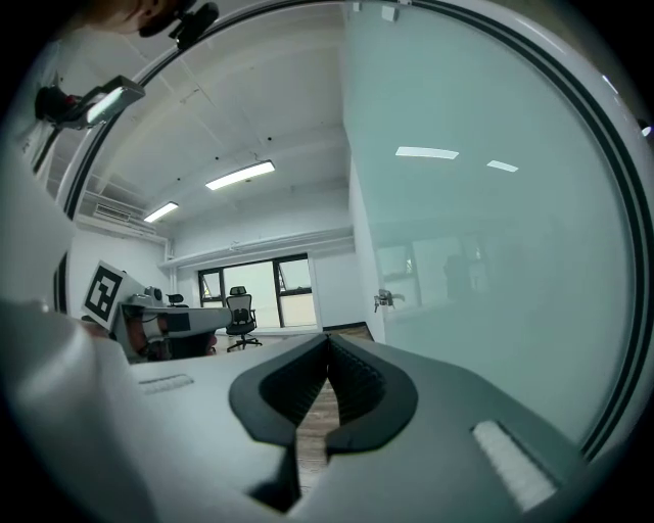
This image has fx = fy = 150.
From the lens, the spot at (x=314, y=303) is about three hundred nine centimetres away.
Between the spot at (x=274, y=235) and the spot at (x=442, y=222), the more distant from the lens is the spot at (x=274, y=235).
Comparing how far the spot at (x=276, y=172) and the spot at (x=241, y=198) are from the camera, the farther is the spot at (x=241, y=198).
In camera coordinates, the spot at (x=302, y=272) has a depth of three hundred forty-one centimetres.
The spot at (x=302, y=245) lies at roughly three hundred twenty-four centimetres from the camera.
